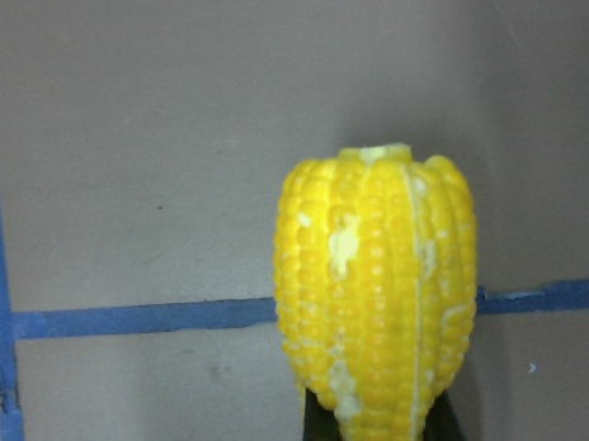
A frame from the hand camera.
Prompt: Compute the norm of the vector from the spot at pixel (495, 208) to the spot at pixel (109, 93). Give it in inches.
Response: Straight line: 5.6 in.

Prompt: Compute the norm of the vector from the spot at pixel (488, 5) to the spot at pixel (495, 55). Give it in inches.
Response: Straight line: 0.7 in.

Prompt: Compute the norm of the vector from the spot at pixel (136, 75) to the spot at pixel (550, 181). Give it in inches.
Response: Straight line: 5.9 in.

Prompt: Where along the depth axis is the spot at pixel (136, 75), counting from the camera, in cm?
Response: Maybe 21.4 cm.

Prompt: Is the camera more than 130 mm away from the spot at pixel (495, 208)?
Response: Yes.

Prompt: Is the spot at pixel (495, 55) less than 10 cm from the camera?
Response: No.

